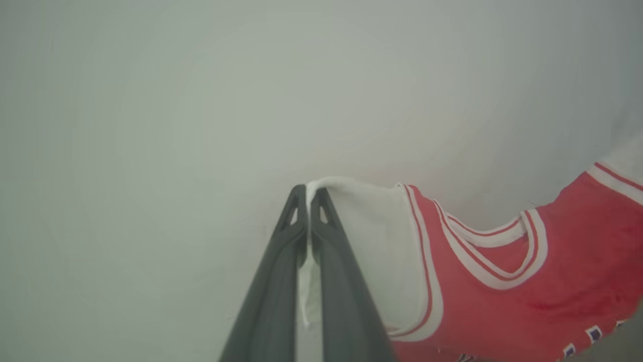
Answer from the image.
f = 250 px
[request] Which is the far one, pixel x=207, y=323 or pixel x=76, y=54?
[reply] pixel x=207, y=323
[request] How far from the camera would you say pixel x=405, y=59 is? No need to be exact.
[reply] ~27 centimeters
[request] Estimate depth: pixel x=205, y=251. No need to be exact.
[reply] ~31 centimeters
[request] distance from camera to pixel x=150, y=52? No need to be exact.
[reply] ~22 centimeters
[request] Pixel x=102, y=269 — depth? No need to be exact.
[reply] ~29 centimeters
[request] Find the distance between pixel x=157, y=261 and the camera. No need to be exact.
[reply] ~30 centimeters
